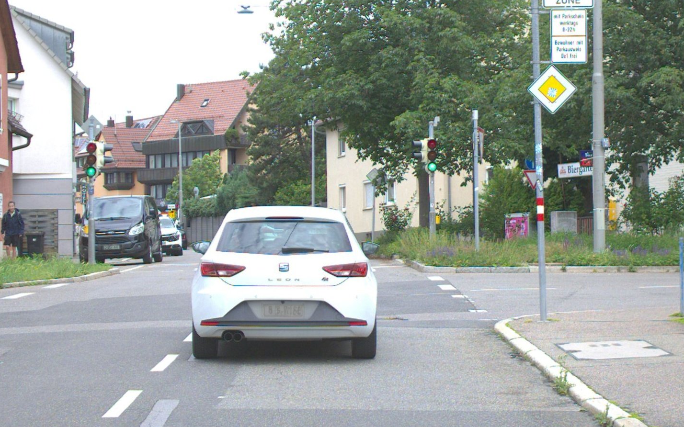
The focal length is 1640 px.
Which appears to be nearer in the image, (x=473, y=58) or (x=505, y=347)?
(x=505, y=347)

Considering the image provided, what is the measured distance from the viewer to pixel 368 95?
152 feet

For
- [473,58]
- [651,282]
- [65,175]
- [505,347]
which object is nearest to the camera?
[505,347]

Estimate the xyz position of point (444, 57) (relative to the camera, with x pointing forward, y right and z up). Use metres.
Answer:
(44.52, 2.78, 4.20)

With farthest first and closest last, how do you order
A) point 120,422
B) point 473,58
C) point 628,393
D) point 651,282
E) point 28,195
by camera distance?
point 28,195, point 473,58, point 651,282, point 628,393, point 120,422

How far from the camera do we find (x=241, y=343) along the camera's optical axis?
14.6m

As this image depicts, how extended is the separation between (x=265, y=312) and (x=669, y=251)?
69.8 feet

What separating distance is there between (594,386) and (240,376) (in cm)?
311

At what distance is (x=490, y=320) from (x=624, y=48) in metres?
17.5

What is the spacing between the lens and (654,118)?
123ft

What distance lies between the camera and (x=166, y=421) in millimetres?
11292

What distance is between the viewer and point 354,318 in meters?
14.4

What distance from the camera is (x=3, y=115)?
45558 mm

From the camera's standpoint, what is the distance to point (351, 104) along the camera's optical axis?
46438 millimetres

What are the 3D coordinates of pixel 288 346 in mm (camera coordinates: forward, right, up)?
(14615, -481, -1181)

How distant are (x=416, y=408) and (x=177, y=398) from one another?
6.04ft

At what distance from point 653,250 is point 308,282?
2031 centimetres

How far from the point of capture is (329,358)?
51.8ft

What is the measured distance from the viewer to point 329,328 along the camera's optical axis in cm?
1441

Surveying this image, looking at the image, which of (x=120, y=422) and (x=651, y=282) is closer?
(x=120, y=422)

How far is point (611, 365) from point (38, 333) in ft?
24.4

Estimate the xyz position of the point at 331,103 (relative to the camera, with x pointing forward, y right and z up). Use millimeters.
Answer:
(46778, -313, 3105)
